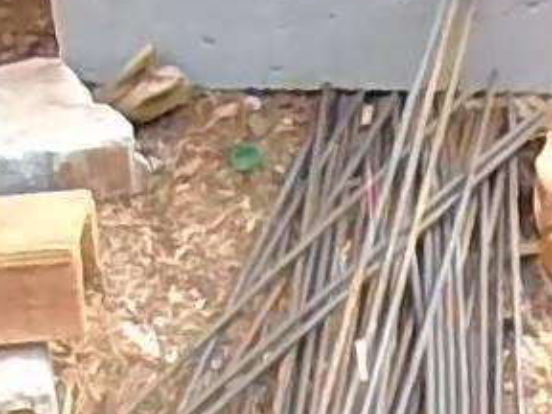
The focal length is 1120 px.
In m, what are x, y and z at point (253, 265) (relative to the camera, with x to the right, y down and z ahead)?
(-0.020, 0.053, 1.019)

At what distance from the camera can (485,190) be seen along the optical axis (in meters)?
1.069

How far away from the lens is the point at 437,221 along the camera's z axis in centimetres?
103.8

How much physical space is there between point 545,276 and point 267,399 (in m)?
0.278

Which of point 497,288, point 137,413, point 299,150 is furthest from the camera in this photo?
point 299,150

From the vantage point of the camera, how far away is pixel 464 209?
104.8 centimetres

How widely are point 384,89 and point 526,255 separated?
284 millimetres

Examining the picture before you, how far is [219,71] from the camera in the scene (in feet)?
4.010

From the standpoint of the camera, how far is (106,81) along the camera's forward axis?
1.227m

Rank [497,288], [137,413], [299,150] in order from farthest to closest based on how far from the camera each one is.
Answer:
[299,150], [497,288], [137,413]

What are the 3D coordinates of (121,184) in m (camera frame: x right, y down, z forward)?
(-0.154, -0.022, 1.108)

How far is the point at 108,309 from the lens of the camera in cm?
99.1

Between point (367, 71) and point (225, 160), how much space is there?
0.188m

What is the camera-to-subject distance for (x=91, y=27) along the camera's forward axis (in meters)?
1.185

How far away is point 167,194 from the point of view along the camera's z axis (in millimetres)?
1114

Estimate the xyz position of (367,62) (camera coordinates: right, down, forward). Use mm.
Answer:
(96, -153, 1201)

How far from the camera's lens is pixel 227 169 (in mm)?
1140

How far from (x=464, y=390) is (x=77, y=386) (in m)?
0.317

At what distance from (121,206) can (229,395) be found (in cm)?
29.7

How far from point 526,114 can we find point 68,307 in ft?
1.909

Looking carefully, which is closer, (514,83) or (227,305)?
(227,305)

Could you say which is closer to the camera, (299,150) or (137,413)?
(137,413)

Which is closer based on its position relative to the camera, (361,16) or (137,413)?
(137,413)
